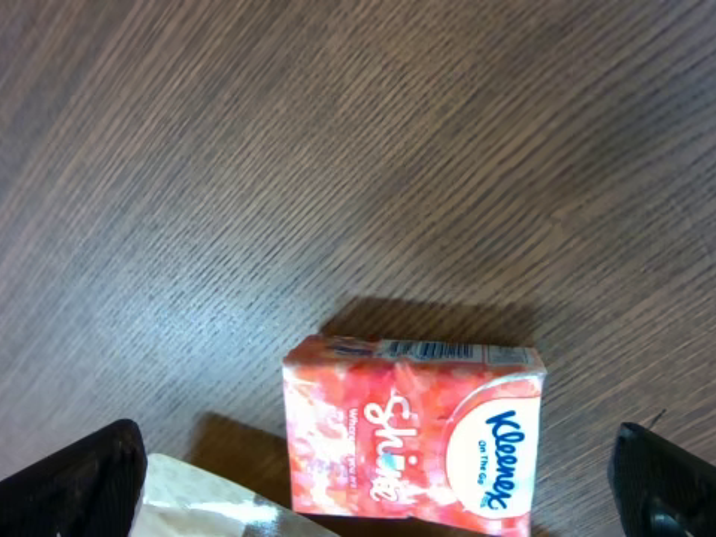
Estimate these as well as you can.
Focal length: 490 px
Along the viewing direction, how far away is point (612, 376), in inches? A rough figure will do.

around 6 inches

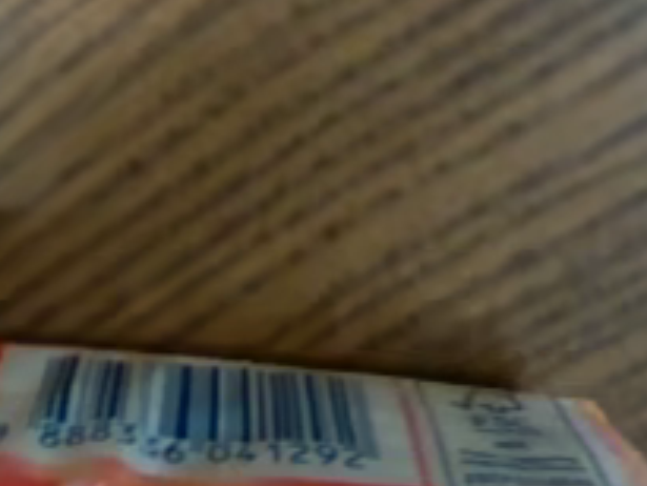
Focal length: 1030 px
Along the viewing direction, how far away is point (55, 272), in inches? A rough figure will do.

around 3 inches

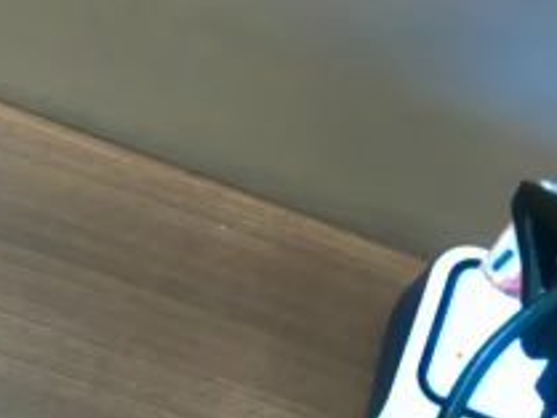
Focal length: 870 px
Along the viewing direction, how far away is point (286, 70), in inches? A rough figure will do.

around 21 inches

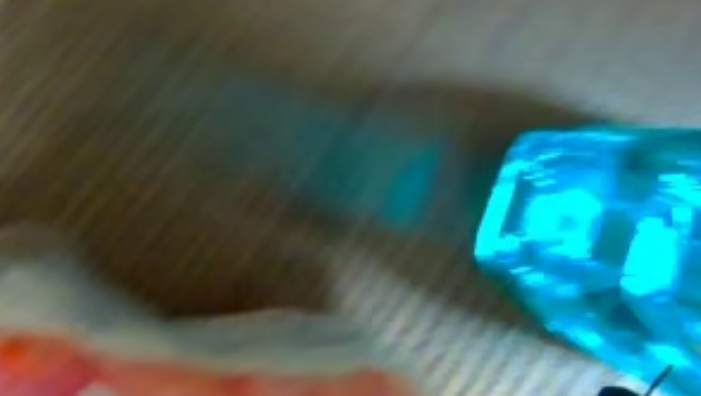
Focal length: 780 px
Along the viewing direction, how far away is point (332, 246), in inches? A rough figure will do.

around 5 inches

